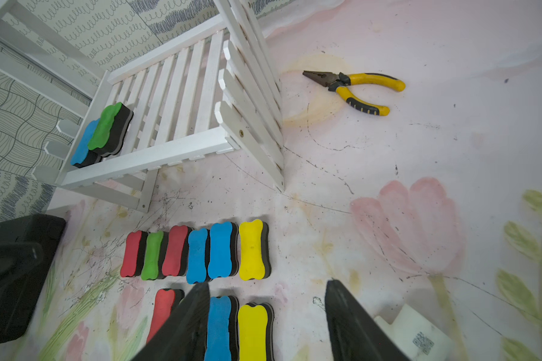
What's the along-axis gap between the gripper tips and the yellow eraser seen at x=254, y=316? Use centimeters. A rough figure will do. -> 8 cm
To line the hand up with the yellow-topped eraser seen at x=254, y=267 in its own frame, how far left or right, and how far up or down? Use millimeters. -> left: 14 mm, down: 123 mm
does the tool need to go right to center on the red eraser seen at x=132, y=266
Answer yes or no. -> no
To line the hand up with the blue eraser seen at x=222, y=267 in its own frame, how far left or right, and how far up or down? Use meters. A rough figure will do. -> left: 0.06 m, down: 0.14 m
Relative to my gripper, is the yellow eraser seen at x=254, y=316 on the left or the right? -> left
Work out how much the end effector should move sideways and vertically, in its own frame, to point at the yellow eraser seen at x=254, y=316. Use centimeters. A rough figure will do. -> left: 1 cm, down: 15 cm
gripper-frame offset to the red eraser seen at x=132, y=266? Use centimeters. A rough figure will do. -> left: 23 cm, down: 19 cm, forward: 18 cm
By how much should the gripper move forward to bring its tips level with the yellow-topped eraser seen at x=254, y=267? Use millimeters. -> 119 mm
